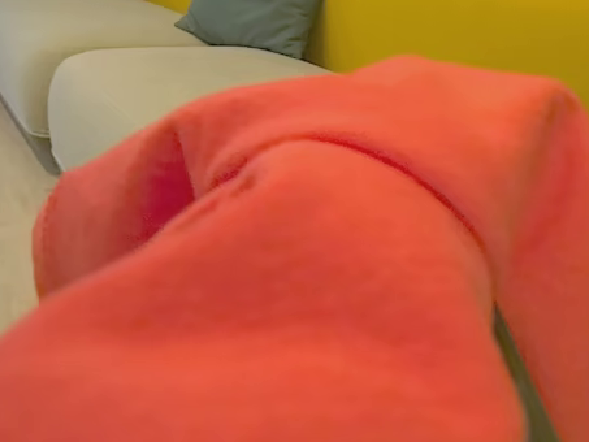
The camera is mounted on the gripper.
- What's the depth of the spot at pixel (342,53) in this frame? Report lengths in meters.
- Looks like 1.536 meters.
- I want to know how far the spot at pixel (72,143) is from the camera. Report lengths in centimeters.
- It's about 137.8 centimeters away.
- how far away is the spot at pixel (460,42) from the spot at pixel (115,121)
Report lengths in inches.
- roughly 25.0 inches
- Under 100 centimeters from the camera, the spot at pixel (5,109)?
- no
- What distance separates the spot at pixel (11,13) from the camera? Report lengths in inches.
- I'd estimate 77.3 inches.
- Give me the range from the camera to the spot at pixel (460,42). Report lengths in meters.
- Somewhere near 1.195 meters.
